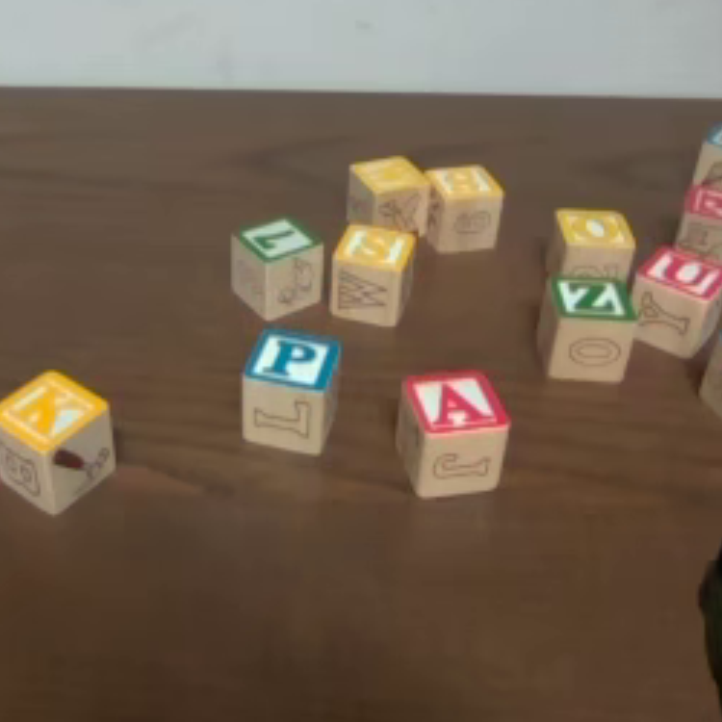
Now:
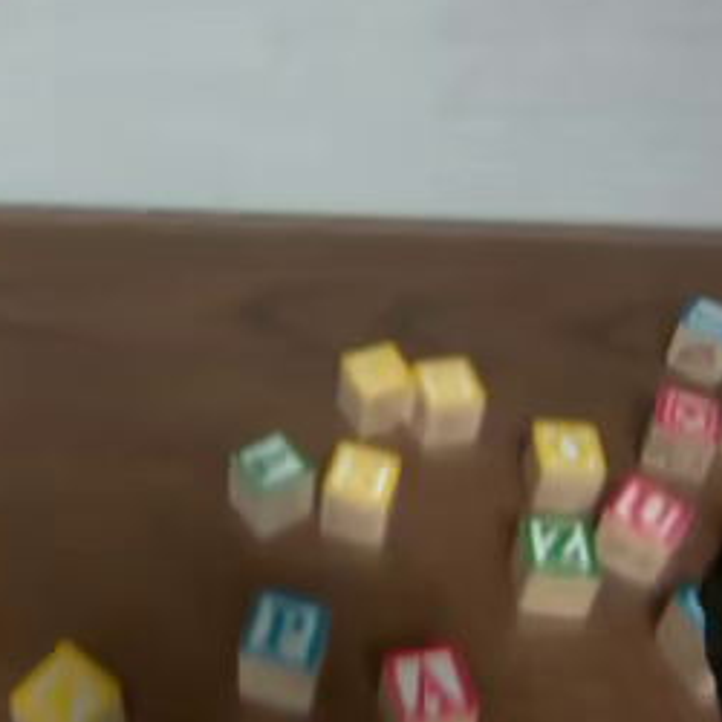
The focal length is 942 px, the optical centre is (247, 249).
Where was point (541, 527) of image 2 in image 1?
[569, 285]
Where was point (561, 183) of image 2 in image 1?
[573, 47]
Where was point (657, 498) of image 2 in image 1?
[692, 265]
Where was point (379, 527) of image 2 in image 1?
[394, 296]
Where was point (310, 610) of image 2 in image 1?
[319, 346]
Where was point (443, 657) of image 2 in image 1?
[469, 383]
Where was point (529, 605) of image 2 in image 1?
[559, 369]
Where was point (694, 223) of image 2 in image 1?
[712, 92]
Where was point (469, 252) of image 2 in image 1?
[480, 114]
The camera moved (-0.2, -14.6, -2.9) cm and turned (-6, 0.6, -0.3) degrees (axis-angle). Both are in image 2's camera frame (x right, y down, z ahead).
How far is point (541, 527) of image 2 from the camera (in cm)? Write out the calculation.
Same point in image 1: (569, 285)
Lens distortion: small
Corrected for the turn = (569, 285) rotated by (6, -0.6, 0.3) degrees = (559, 188)
Parallax in y = 188 - 527 = -339 px
Pixels from centre = 188 - 249 = -61 px
Depth = (focal length * move down - pixels from centre * move ahead) / parallax = (942 * (-14.6) - (-61) * (-2.9)) / (-339) = (-13753.2 - 176.9) / (-339) = -13930.1 / (-339) = 41.1 cm
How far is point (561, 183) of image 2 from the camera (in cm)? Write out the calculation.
Same point in image 1: (573, 47)
Lens distortion: small
Corrected for the turn = (573, 47) rotated by (6, -0.6, 0.3) degrees = (572, -56)
Parallax in y = -56 - 183 = -239 px
Pixels from centre = -56 - 249 = -305 px
Depth = (focal length * move down - pixels from centre * move ahead) / parallax = (942 * (-14.6) - (-305) * (-2.9)) / (-239) = (-13753.2 - 884.5) / (-239) = -14637.7 / (-239) = 61.2 cm
